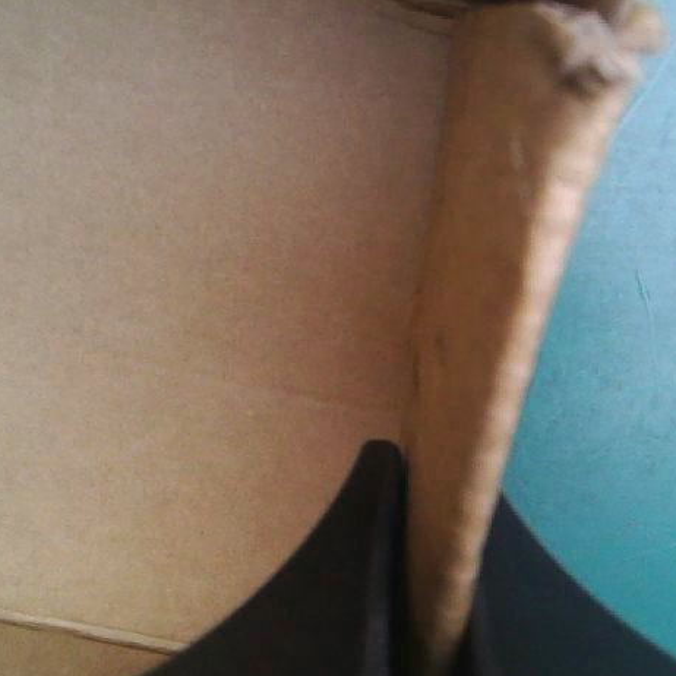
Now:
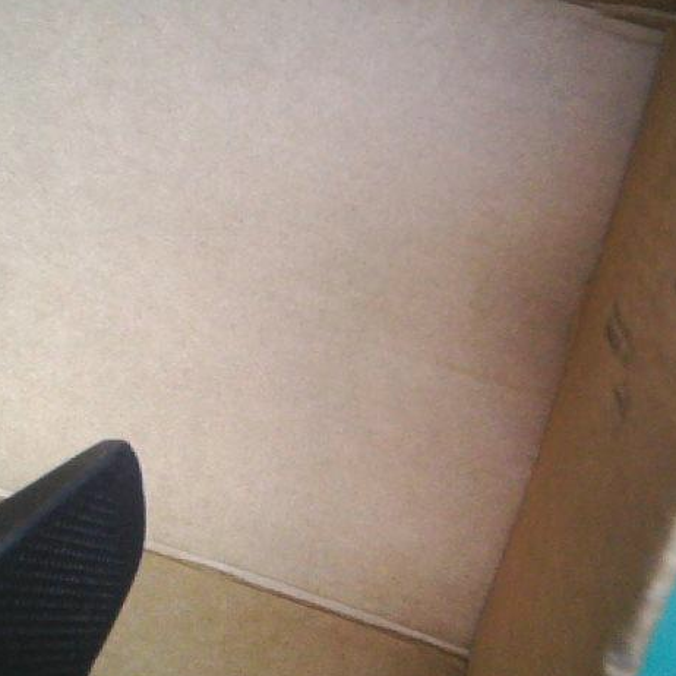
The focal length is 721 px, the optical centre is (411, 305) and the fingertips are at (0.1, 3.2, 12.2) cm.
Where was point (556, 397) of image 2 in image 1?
[404, 411]
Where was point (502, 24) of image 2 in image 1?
[297, 17]
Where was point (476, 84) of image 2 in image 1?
[277, 85]
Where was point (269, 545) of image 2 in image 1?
[113, 595]
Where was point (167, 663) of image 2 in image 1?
out of view
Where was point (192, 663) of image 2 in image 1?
out of view
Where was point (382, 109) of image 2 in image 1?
[174, 115]
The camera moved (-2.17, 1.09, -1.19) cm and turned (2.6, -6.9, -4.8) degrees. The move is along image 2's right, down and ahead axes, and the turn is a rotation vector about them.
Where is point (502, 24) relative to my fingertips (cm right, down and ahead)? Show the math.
In image 1: (297, 17)
Lens distortion: small
Corrected for the turn = (297, 17) rotated by (-2.6, 6.9, 4.8) degrees = (408, 52)
Shift in x = 408 − 502 = -94 px
Pixels from centre = 408 − 411 = -3 px
Depth = (focal length × move right − pixels from centre × move ahead) / shift = (721 × (-2.17) − (-3) × (-1.19)) / (-94) = (-1564.57 − 3.57) / (-94) = -1568.14 / (-94) = 16.7 cm
Right of the camera = (x − centre x) × depth / focal length = (502 − 411) × 16.7 / 721 = 2.1 cm
Down from the camera = (y − centre y) × depth / focal length = (24 − 305) × 16.7 / 721 = -6.5 cm
From the fingertips = (right, down, depth) − fingertips = (2.1, -6.5, 16.7) − (0.1, 3.2, 12.2) = (2.0, -9.7, 4.5) cm
Between the fingers? no
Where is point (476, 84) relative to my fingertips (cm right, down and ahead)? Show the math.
In image 1: (277, 85)
Lens distortion: small
Corrected for the turn = (277, 85) rotated by (-2.6, 6.9, 4.8) degrees = (383, 116)
Shift in x = 383 − 476 = -93 px
Pixels from centre = 383 − 411 = -28 px
Depth = (focal length × move right − pixels from centre × move ahead) / shift = (721 × (-2.17) − (-28) × (-1.19)) / (-93) = (-1564.57 − 33.32) / (-93) = -1597.89 / (-93) = 17.2 cm
Right of the camera = (x − centre x) × depth / focal length = (476 − 411) × 17.2 / 721 = 1.6 cm
Down from the camera = (y − centre y) × depth / focal length = (84 − 305) × 17.2 / 721 = -5.3 cm
From the fingertips = (right, down, depth) − fingertips = (1.6, -5.3, 17.2) − (0.1, 3.2, 12.2) = (1.5, -8.5, 5.0) cm
Between the fingers? no
